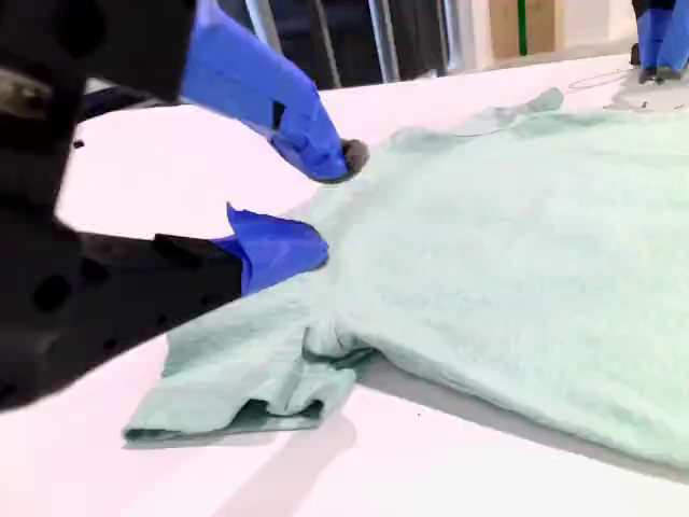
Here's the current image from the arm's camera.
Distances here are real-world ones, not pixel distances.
Euclidean distance point <375, 338> to point <243, 447> ... 5 cm
distance point <669, 391> to point <396, 350> ... 7 cm
farther from viewpoint point <396, 350> vs point <482, 207> ... point <482, 207>
nearest pick (point <669, 391>, point <36, 442>) ... point <669, 391>
measured depth of point <375, 338> ... 14 cm
point <243, 447> range from camera ... 13 cm
3D distance between point <482, 207> and point <338, 473> ... 14 cm
